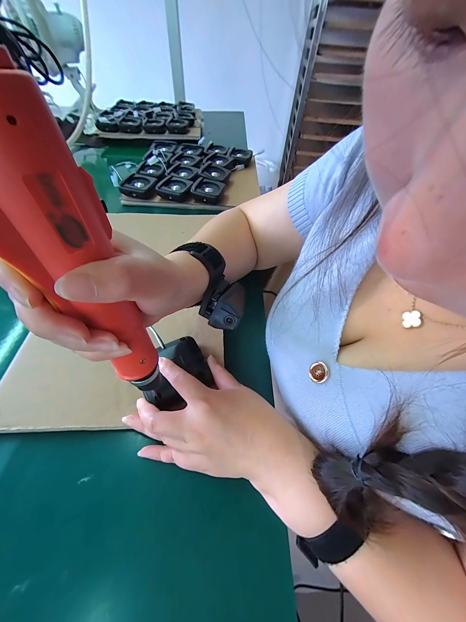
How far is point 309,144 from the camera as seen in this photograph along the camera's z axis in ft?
4.290

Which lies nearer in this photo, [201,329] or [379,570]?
[379,570]

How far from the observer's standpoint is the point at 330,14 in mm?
1008

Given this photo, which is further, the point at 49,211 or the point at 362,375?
the point at 362,375

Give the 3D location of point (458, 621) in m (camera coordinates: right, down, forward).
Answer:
(0.140, 0.193, 0.147)

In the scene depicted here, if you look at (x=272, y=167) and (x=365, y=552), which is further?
(x=272, y=167)

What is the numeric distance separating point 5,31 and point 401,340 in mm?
715

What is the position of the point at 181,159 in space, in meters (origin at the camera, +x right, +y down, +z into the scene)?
(-0.132, -0.393, 0.609)

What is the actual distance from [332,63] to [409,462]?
1676 millimetres

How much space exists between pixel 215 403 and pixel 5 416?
214mm

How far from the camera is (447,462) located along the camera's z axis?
129 mm

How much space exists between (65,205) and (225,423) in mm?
181

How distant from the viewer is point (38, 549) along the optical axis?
2.169ft

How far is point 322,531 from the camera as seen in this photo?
0.583 ft

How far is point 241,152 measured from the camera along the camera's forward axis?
2.153ft

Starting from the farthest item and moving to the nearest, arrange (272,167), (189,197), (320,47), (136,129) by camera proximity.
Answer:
(272,167) → (320,47) → (136,129) → (189,197)

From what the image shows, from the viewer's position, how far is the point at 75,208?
10.0 centimetres

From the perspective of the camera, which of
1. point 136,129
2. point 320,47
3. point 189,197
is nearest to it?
point 189,197

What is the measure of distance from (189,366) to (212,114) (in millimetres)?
1267

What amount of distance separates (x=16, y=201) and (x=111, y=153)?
35.81 inches

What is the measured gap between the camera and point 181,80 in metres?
0.931

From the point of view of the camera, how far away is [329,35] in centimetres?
107.7

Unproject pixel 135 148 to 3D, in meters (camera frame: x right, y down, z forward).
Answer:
(-0.322, -0.536, 0.775)
